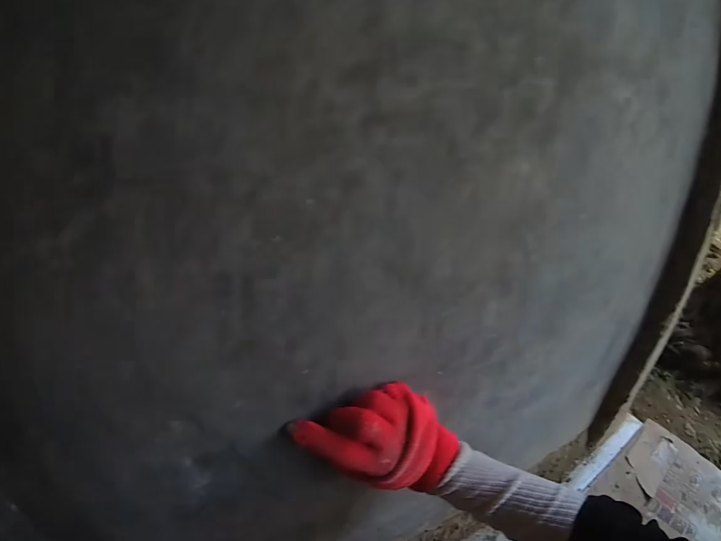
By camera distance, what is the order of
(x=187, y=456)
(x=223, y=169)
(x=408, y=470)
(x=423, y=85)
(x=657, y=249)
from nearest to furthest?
(x=223, y=169), (x=423, y=85), (x=187, y=456), (x=408, y=470), (x=657, y=249)

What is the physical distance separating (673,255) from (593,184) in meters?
0.42

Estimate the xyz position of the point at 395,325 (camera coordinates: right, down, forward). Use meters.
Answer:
(0.025, 0.040, 0.281)

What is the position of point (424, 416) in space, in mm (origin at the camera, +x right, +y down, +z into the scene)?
(49, 118, 294)

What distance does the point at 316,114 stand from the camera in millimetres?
186

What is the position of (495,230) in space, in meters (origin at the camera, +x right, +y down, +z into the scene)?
(0.104, -0.031, 0.287)

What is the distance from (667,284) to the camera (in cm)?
58.3

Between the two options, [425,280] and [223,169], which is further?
[425,280]

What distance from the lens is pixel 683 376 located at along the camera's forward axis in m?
1.00

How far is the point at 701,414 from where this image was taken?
34.38 inches

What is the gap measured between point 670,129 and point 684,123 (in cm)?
6.1

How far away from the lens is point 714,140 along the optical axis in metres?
0.47

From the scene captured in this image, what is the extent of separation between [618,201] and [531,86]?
21.5 centimetres

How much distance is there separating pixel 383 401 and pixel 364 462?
0.159ft

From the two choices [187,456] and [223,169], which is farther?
[187,456]

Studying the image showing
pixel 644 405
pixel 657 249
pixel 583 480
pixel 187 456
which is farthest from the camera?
pixel 644 405

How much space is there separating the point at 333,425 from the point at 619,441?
0.90 metres

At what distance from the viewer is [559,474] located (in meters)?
0.69

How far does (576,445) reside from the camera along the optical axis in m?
0.72

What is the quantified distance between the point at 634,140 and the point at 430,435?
0.38 metres

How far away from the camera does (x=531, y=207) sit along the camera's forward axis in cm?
29.4

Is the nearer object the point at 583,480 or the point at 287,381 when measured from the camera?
the point at 287,381

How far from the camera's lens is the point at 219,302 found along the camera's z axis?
0.677 feet
